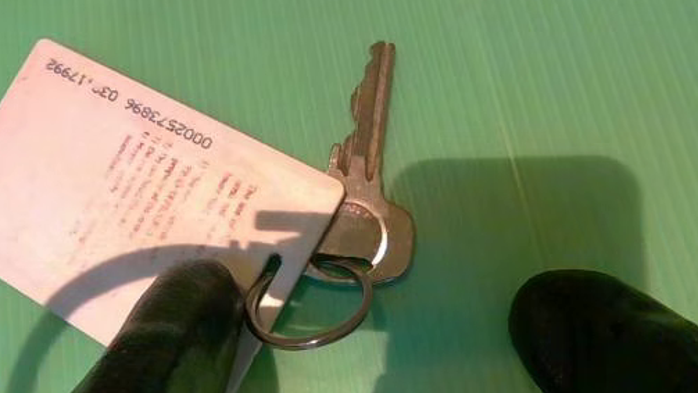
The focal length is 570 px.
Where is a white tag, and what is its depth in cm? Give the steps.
Location: (96, 182)
Edge pixels: (73, 324), (191, 108)
Apparent size = √((191 − 73)² + (324 − 108)²) = 246 px
Actual size ≈ 5.1 cm
Depth = focal length × actual size / apparent size = 570 × 5.1 / 246 = 11.8 cm
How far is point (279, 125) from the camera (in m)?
0.12
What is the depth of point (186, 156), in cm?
11.7
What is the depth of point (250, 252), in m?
0.11
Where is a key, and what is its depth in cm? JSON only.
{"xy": [373, 231], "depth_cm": 11.1}
